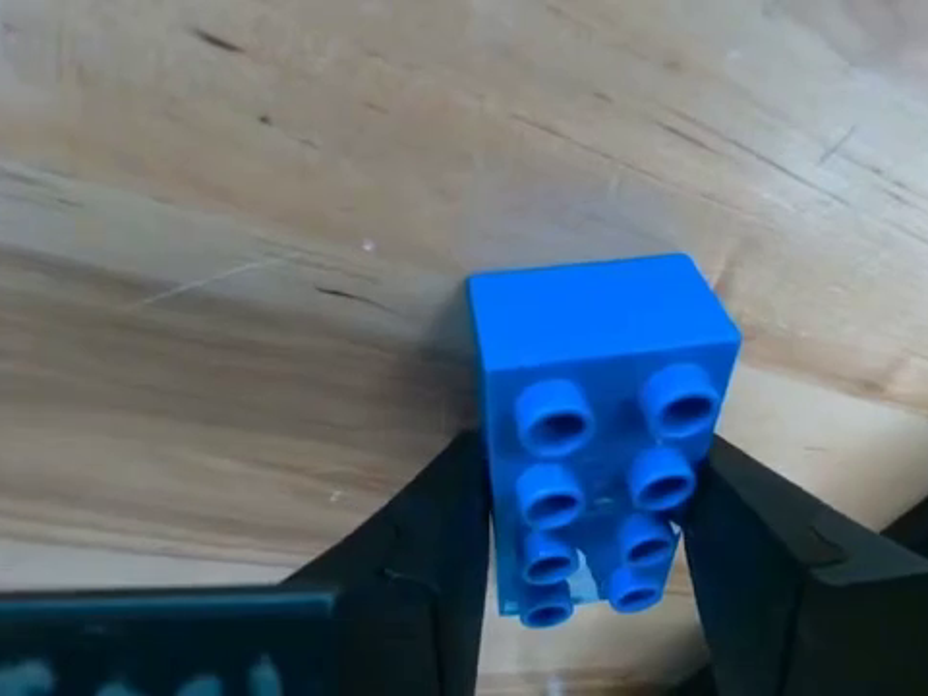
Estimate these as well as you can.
Operator: Give me the width of the blue block at column 609, row 337, please.
Robot: roughly 28 millimetres
Operator: distance camera the blue block at column 609, row 337
Robot: roughly 72 millimetres
